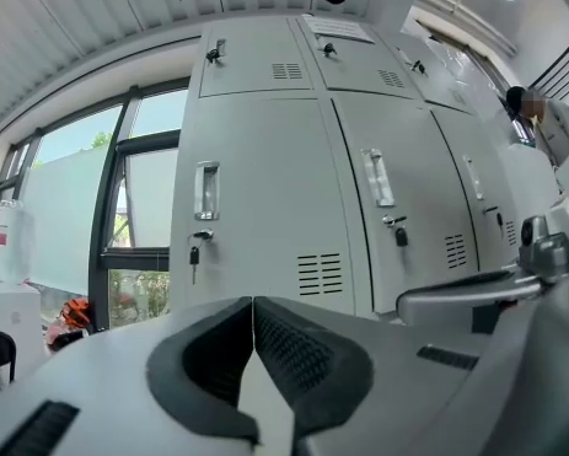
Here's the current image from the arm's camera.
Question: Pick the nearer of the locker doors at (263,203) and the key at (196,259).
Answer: key

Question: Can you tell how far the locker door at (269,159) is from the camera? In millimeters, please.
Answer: 296

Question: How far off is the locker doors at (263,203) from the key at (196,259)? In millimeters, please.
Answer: 130

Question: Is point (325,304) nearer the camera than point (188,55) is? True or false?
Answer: True.

